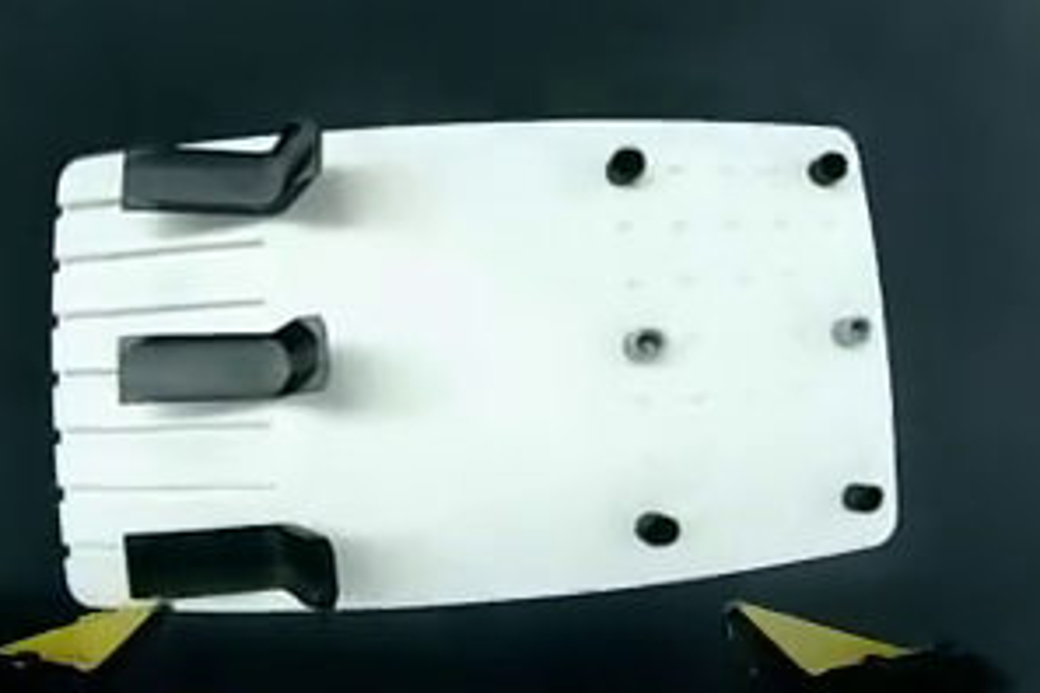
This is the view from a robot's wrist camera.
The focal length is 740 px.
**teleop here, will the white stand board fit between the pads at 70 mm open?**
no

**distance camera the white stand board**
approx. 233 mm

